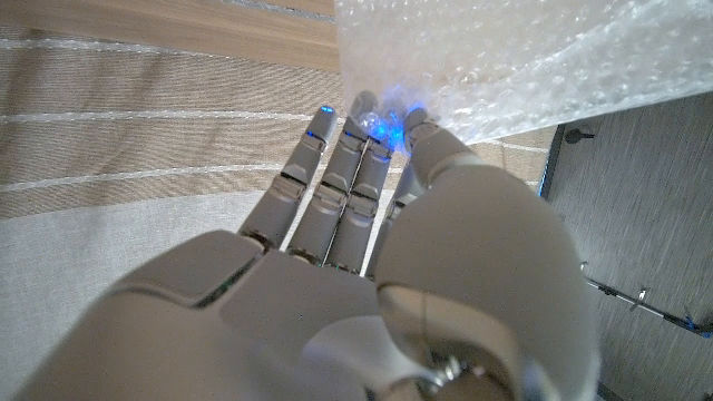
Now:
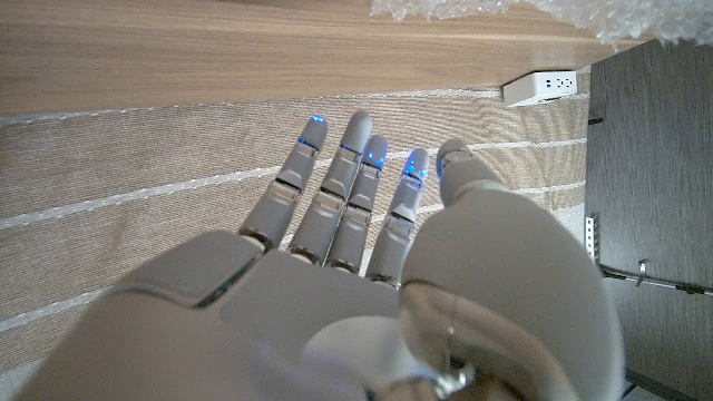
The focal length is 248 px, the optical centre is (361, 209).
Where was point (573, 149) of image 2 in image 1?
[534, 155]
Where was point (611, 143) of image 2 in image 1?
[593, 158]
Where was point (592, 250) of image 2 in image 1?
hidden
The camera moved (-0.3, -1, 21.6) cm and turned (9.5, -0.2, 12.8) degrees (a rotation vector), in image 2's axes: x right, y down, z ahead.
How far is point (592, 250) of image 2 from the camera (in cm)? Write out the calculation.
Same point in image 1: hidden, so can't triangulate
Depth ≈ 150.6 cm
